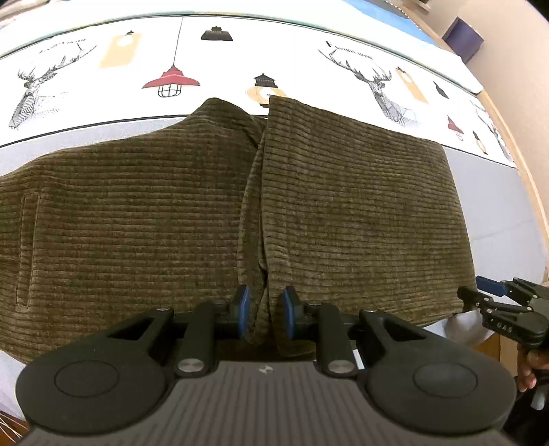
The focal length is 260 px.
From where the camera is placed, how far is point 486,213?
1.275 feet

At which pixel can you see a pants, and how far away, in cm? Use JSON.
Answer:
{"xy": [171, 213], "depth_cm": 20.8}

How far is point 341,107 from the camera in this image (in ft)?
1.15

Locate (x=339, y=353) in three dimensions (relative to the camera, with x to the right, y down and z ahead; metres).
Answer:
(0.021, 0.036, 0.067)

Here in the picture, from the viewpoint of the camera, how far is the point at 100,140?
0.23 metres

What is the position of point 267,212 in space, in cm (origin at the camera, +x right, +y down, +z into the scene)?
(-0.1, -1.5, 22.2)

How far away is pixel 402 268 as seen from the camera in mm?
240

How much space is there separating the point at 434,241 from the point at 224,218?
0.24m

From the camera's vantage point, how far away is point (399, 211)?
0.834ft

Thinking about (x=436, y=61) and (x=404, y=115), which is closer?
(x=404, y=115)

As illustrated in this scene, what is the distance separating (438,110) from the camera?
466 mm

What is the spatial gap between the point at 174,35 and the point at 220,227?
1.231 ft

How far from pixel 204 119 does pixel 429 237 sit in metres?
0.28

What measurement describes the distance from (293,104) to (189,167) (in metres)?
0.12

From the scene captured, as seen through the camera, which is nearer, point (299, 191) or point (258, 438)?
point (258, 438)

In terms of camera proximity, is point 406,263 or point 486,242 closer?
point 406,263

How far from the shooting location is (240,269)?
20.9 cm

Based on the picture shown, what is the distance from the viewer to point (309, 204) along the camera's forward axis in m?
0.23
